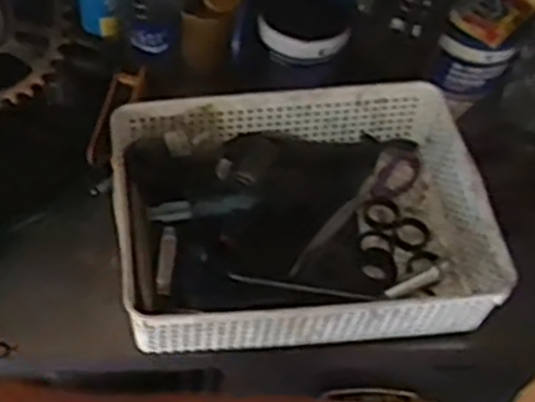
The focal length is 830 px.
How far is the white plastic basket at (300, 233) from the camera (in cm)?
77.9
